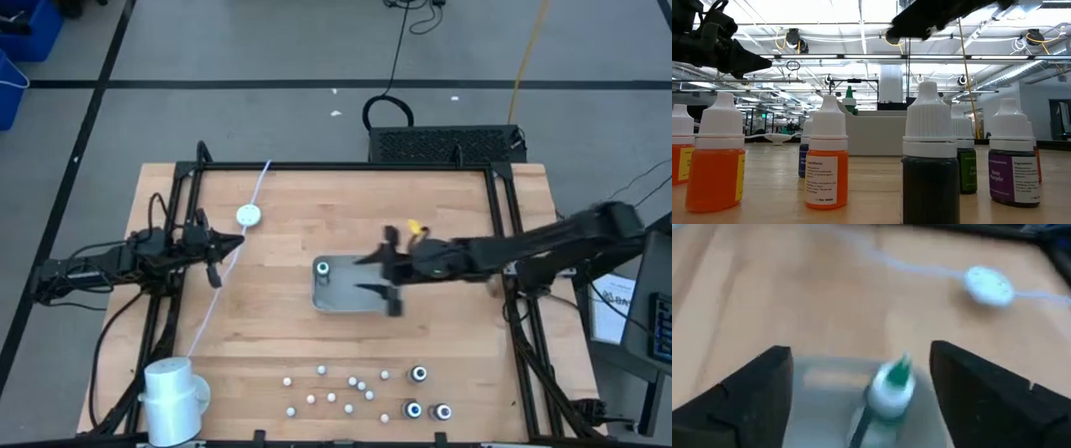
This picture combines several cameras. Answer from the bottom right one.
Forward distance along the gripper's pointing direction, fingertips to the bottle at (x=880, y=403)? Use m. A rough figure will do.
0.10
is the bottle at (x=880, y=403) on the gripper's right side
yes
